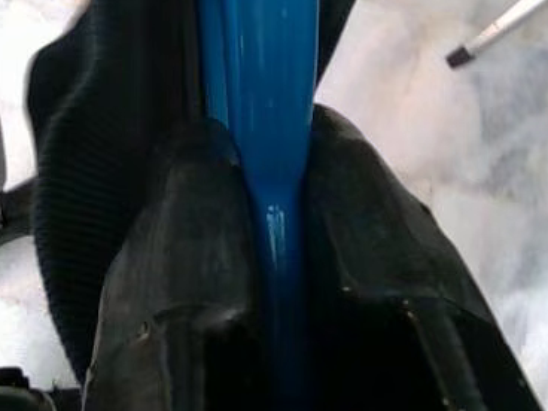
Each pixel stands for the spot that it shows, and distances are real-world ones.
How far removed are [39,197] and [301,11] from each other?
52 mm

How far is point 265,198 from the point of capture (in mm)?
72

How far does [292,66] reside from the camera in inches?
2.69

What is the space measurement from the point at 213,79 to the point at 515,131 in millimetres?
939

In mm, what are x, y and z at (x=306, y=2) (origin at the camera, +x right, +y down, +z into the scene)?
(3, -23, 66)

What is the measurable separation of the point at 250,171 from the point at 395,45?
3.096 ft

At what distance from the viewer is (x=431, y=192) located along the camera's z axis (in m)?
0.908

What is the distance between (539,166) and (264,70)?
0.958m

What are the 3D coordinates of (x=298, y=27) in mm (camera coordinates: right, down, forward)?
(3, -20, 67)

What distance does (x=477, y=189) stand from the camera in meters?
0.918

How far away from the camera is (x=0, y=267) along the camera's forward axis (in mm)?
800

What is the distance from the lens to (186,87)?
0.095 meters

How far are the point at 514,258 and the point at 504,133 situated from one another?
19.2 cm

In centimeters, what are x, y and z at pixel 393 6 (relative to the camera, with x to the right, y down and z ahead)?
(19.2, -32.4, 97.8)

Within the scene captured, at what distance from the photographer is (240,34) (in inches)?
2.69

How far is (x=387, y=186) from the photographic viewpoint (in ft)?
0.234

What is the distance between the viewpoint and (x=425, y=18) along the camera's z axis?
97.9 cm
